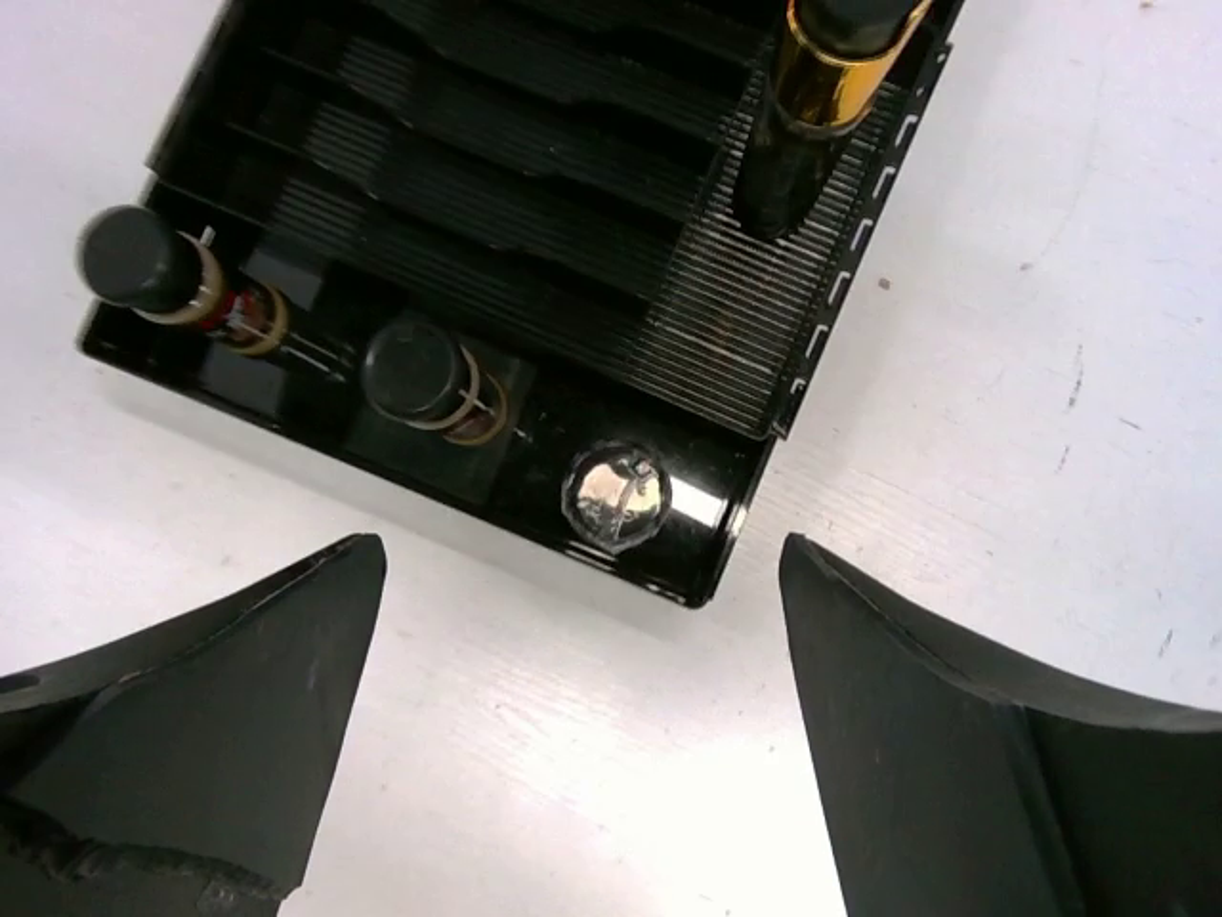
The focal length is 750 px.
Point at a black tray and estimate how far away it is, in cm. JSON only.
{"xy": [506, 170], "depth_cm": 38.2}
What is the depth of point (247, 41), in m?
0.365
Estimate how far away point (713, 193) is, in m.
0.383
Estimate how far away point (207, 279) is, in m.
0.319
